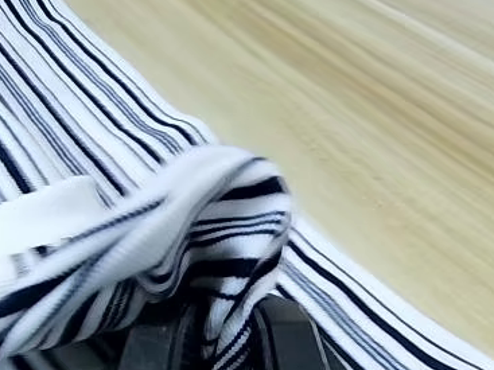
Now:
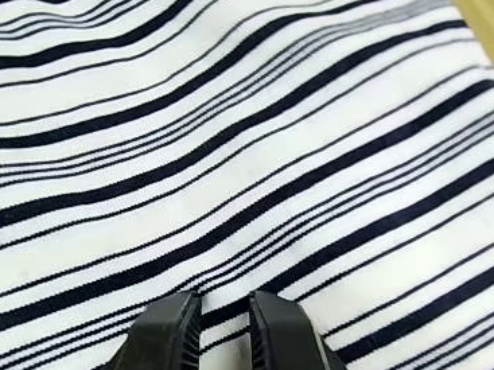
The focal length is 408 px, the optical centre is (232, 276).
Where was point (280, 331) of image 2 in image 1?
on the gripper
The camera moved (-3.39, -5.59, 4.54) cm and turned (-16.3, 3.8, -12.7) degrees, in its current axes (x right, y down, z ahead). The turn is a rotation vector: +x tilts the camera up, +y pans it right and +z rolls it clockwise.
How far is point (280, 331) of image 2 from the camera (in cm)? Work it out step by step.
Match in image 1: it moves with the camera, so can't triangulate
Depth ≈ 7.3 cm
